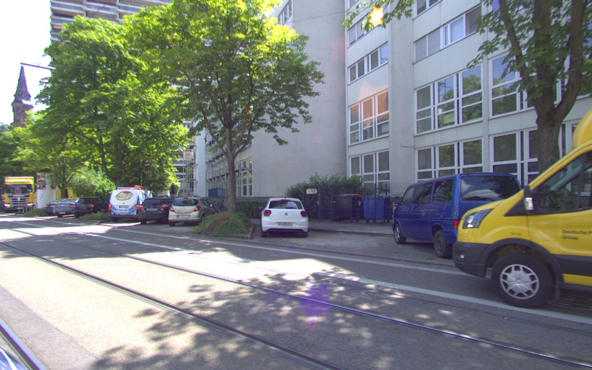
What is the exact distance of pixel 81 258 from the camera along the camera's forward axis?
924cm

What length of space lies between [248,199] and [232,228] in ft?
47.2

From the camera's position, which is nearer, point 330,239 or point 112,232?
point 330,239

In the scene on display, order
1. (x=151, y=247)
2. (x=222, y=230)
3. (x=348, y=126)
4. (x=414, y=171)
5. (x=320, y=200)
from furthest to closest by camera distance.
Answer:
1. (x=348, y=126)
2. (x=414, y=171)
3. (x=320, y=200)
4. (x=222, y=230)
5. (x=151, y=247)

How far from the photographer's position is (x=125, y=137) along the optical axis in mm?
24724

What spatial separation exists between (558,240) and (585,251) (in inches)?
11.1

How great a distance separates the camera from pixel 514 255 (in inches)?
198

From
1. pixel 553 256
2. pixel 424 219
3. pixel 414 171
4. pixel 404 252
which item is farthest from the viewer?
pixel 414 171

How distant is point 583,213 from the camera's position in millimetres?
4295

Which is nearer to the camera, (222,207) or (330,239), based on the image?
(330,239)

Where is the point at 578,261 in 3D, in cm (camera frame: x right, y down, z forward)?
(339, 89, 428)

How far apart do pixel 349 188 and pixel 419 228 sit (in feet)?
39.3

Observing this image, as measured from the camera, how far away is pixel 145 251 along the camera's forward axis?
409 inches

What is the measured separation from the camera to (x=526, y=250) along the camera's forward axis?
494 cm

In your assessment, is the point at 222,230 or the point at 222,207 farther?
the point at 222,207

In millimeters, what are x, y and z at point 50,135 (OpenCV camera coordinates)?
(-17466, -3465, 26167)

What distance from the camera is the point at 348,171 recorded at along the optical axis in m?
27.4

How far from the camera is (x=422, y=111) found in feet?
73.4

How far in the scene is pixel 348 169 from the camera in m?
27.4

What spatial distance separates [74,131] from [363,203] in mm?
20526

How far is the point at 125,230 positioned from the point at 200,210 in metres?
3.80

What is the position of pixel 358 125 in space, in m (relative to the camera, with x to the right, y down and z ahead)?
(4.50, -4.13, 26.09)

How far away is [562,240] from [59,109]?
28300 millimetres
